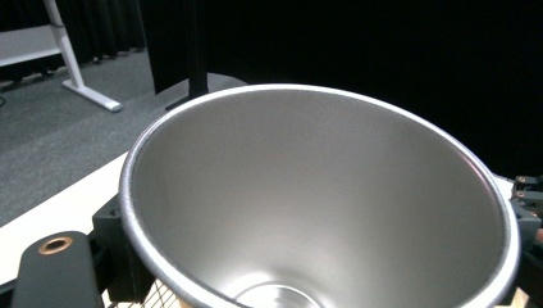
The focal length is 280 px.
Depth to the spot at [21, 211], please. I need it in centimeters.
About 104.7 cm
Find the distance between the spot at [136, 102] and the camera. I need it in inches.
About 67.2 in
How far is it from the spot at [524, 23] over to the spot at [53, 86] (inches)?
About 88.4 in
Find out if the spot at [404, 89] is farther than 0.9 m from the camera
No
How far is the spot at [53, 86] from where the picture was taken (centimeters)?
About 176.4 cm
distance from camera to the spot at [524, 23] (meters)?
About 0.428 m
